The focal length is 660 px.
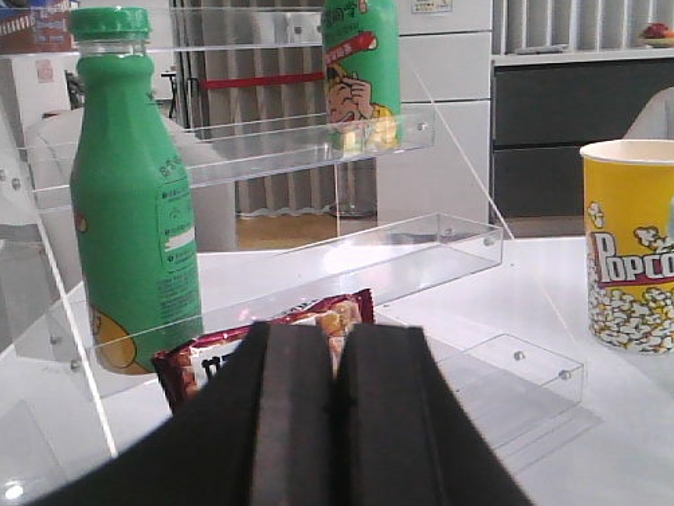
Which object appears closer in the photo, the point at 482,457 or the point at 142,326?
the point at 482,457

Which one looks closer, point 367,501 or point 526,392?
point 367,501

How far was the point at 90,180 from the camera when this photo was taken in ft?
1.175

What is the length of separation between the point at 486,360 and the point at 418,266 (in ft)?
0.487

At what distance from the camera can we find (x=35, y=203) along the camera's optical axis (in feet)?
1.294

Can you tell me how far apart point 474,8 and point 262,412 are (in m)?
3.482

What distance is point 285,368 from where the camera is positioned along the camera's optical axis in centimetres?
10.0

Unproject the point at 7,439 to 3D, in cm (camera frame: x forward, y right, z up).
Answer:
(51.7, -25.3, -14.3)

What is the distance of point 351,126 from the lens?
1.715ft

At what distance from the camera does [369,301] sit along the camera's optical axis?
0.428 metres

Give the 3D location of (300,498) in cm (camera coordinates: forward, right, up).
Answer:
(7.5, -0.4, -2.7)

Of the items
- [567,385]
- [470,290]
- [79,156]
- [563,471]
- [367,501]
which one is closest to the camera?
[367,501]

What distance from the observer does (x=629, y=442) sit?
47.5cm

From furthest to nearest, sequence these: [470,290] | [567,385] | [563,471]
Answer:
1. [470,290]
2. [567,385]
3. [563,471]

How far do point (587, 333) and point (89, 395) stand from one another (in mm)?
470

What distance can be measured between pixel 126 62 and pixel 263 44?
0.738 feet

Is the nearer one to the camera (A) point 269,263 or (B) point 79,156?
(B) point 79,156

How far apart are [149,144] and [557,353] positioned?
0.413 metres

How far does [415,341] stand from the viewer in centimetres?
10.8

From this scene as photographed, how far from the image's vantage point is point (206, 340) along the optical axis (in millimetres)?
365

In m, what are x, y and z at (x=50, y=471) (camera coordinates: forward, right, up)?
(0.475, -0.202, -0.153)

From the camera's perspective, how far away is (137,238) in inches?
14.35

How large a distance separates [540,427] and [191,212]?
11.89 inches
